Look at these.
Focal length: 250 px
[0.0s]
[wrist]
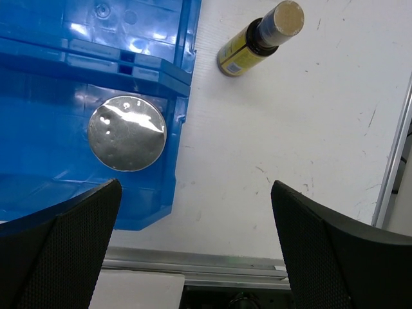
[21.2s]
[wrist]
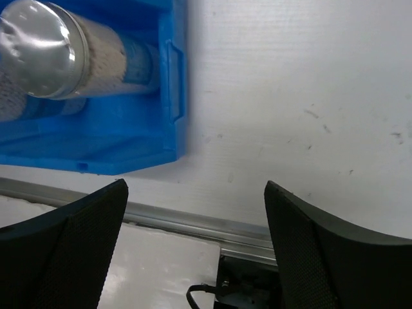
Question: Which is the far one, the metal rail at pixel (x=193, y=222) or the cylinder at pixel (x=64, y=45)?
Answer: the metal rail

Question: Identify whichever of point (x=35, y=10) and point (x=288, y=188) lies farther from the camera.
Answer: point (x=288, y=188)

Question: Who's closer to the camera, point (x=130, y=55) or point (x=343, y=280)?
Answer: point (x=343, y=280)

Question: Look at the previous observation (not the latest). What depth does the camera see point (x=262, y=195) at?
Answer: 38.8 centimeters

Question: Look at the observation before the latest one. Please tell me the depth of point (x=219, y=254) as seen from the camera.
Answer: 38.8 centimeters

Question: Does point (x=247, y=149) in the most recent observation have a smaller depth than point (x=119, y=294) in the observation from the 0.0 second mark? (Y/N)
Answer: Y

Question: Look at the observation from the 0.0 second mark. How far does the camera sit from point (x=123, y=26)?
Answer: 31.1 centimeters

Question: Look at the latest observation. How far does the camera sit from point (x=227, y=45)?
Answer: 27.1 centimeters

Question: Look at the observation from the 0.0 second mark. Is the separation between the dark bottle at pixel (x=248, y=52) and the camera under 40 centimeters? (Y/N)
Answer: Y

